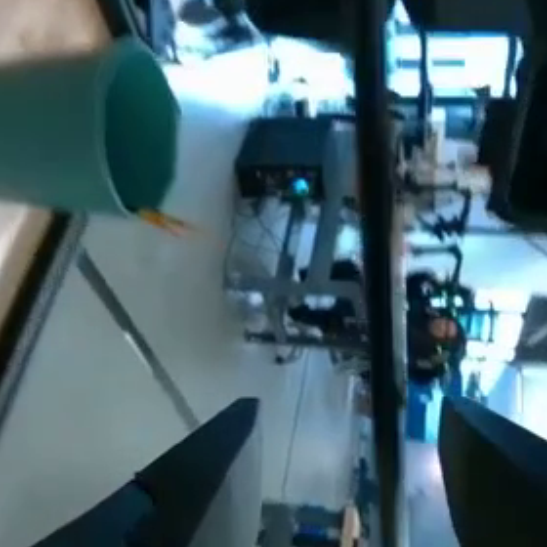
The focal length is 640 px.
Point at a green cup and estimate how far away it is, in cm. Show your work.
Pixel: (38, 131)
Edge pixels: (23, 62), (51, 206)
Size in pixels = √((51 − 23)² + (206 − 62)²) = 147 px
Actual size ≈ 6.6 cm
Depth = focal length × actual size / size in pixels = 640 × 6.6 / 147 = 28.7 cm
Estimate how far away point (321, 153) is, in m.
3.484
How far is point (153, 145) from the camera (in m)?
0.346
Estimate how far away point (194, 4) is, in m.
2.292
